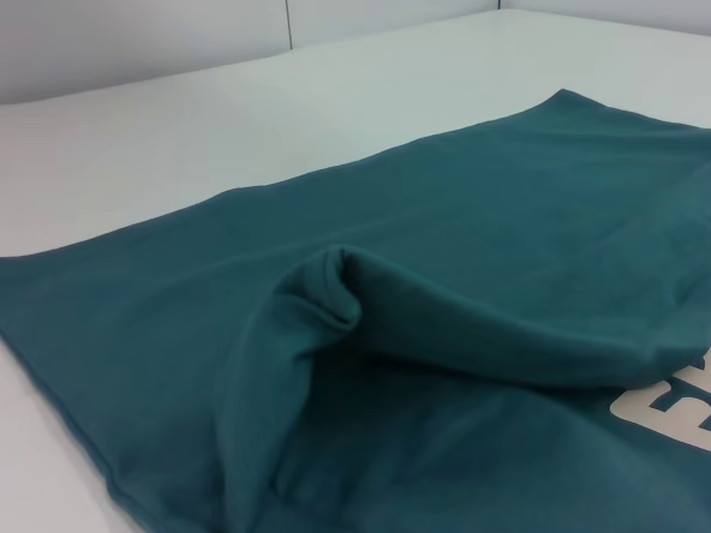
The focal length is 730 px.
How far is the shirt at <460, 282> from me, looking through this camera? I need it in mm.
405
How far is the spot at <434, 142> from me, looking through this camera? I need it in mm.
622
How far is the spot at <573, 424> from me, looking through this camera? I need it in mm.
286
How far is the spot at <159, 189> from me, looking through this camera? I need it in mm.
567
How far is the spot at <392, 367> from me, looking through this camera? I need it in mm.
324
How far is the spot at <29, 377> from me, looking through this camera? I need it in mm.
353
